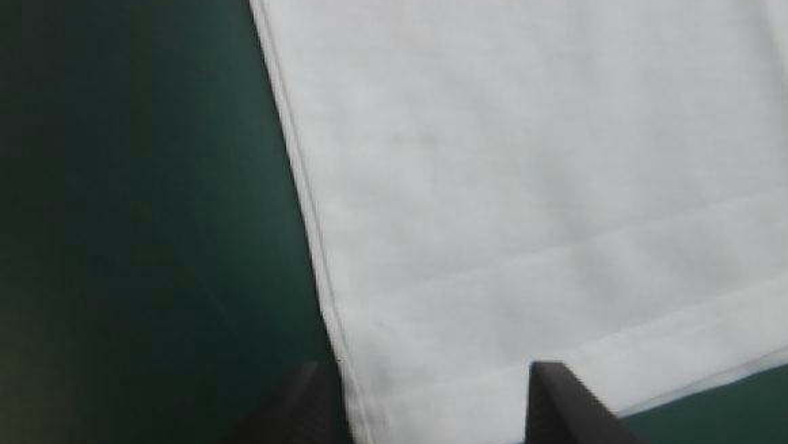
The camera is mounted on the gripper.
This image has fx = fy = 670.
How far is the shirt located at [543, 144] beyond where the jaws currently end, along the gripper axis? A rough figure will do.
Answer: Roughly 0.09m.
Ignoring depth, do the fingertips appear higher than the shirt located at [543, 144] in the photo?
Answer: No.
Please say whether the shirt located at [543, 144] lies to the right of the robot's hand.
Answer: Yes.
